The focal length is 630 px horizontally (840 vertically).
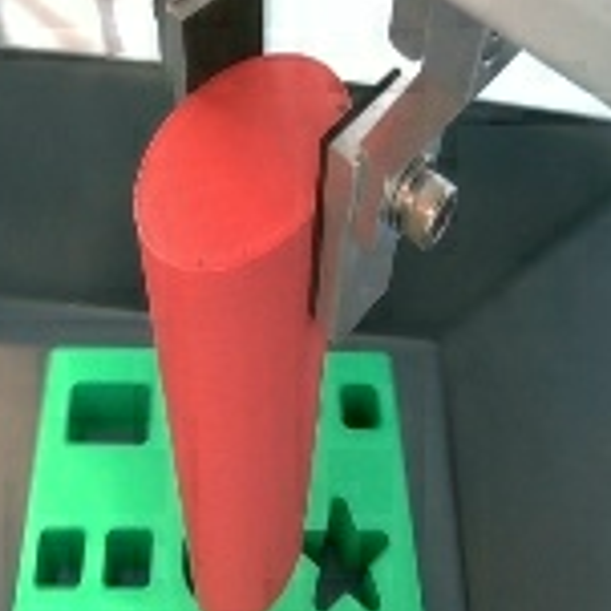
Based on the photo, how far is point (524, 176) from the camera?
44.6cm

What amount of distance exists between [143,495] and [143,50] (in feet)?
0.90

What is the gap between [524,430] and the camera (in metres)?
0.43

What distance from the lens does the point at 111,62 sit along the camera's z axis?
40.5 centimetres

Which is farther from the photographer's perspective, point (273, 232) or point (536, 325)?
point (536, 325)

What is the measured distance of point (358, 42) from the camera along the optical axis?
0.49 m

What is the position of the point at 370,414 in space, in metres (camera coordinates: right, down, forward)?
(0.044, 0.057, 0.438)

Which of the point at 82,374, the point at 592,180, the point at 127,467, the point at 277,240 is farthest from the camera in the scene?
the point at 592,180

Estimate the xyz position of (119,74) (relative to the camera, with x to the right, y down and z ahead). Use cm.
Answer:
(-12.2, -11.3, 40.9)

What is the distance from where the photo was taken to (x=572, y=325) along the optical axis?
435 mm

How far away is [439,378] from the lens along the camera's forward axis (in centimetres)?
49.6

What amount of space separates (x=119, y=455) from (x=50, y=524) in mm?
50

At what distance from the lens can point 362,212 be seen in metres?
0.12

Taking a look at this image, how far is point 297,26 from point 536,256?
218 millimetres

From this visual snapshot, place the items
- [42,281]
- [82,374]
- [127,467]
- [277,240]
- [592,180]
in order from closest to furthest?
[277,240], [127,467], [82,374], [592,180], [42,281]

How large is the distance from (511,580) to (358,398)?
12.9 centimetres

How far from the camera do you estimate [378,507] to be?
0.39 m

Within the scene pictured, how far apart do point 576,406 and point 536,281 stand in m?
0.08

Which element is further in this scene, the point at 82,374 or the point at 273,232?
the point at 82,374

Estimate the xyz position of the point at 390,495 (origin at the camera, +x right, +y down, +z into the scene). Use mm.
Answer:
(52, 88, 390)

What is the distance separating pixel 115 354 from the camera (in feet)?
1.35

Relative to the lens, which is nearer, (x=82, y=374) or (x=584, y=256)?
(x=82, y=374)

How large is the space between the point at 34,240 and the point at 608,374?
400mm
